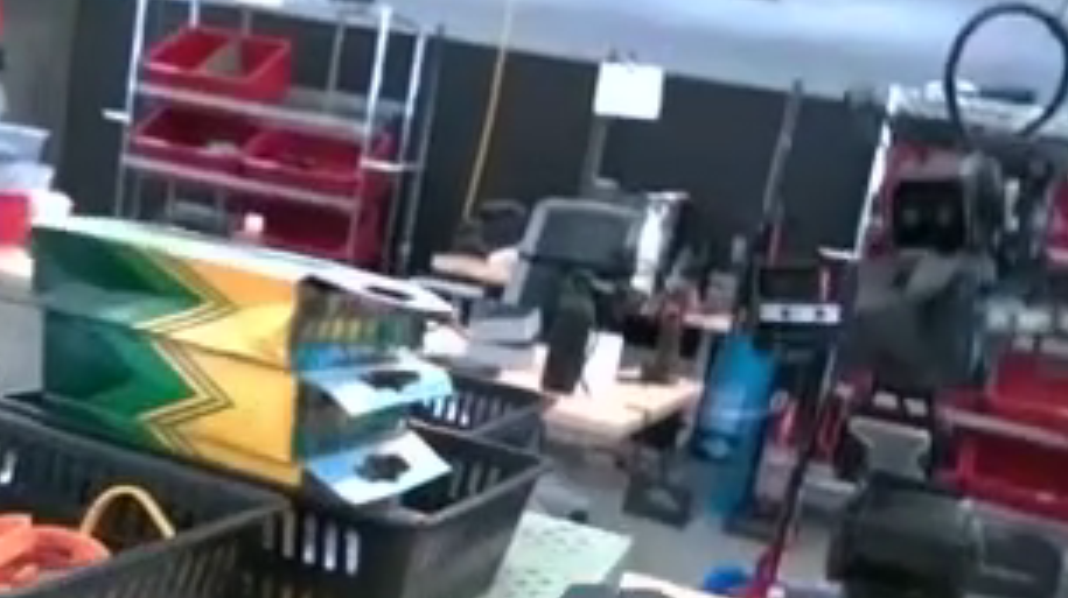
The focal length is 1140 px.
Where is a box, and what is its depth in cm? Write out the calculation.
Position in the image: (246, 302)
Edge pixels: (32, 257), (419, 339)
Size in pixels = √((419 - 32)² + (339 - 257)²) = 396 px
True size ≈ 12.4 cm
Depth = focal length × true size / size in pixels = 1140 × 12.4 / 396 = 35.7 cm
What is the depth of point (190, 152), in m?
4.60
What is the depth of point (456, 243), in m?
4.55
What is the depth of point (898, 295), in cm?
58.2
